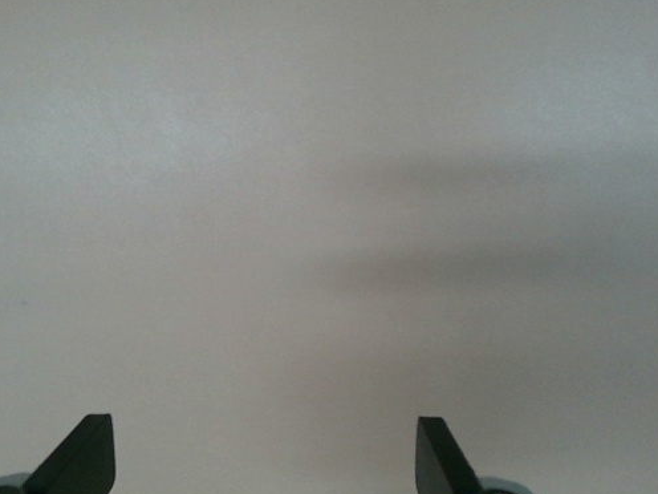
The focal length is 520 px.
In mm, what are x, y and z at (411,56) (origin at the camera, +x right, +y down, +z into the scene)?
(78, -181, 496)

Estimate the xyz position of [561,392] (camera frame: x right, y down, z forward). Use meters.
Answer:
(0.248, 0.156, 0.562)

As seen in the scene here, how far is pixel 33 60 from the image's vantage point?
0.490 m

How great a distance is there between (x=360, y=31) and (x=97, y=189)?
0.999 feet

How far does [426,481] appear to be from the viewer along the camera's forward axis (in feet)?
0.426

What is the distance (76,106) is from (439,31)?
1.186 feet

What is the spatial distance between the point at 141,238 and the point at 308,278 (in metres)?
0.179

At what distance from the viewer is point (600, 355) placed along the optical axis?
0.556 meters

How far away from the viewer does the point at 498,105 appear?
50.5cm

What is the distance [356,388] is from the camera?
55.9 cm

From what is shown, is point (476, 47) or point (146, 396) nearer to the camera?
point (476, 47)

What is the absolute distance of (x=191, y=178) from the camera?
0.513 meters

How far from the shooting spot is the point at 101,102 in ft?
1.634

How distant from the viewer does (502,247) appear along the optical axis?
1.742ft

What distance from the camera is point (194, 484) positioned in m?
0.574

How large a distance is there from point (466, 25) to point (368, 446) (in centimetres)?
44.4

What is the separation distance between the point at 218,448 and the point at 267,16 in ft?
1.500

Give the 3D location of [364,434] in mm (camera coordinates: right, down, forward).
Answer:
(38, 208, 568)

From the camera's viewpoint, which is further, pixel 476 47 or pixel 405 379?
pixel 405 379

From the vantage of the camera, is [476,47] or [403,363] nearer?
[476,47]

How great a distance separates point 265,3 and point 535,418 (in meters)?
0.510
